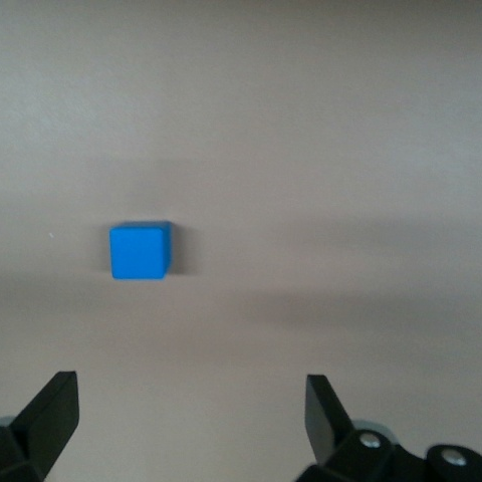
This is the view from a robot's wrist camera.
In the wrist image, what vertical offset does the blue block have from the end effector's pointing axis (mm)? 34 mm up
Report the distance the blue block lies ahead of the fingertips along the gripper's heading. Measure in mm. 198 mm
left or right of the jaws: the blue block left
